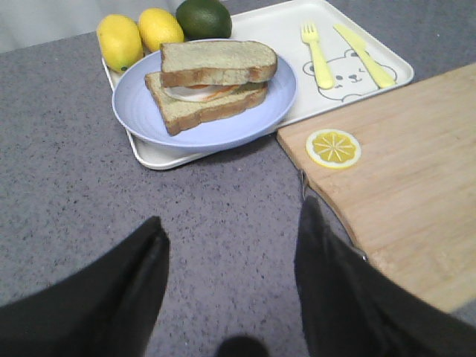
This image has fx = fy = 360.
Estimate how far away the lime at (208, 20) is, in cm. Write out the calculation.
True span ≈ 7.8 cm
Opposite edges: (177, 20), (230, 20)
Span in pixels = 230 − 177 = 53 px
Distance from the camera = focal length × true span / span in pixels = 360 × 7.8 / 53 = 53.0 cm
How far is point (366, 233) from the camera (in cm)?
33.0
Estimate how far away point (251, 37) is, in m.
0.58
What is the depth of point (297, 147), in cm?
40.2
